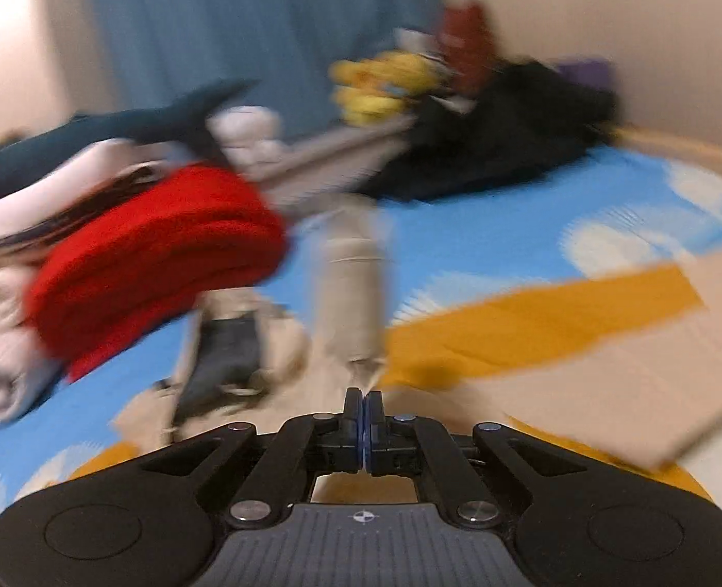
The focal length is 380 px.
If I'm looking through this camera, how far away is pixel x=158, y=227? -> Around 59.3 cm
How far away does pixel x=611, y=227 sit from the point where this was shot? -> Around 48.2 cm
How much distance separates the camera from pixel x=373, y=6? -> Around 155.1 cm
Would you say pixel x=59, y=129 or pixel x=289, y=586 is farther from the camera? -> Pixel x=59, y=129
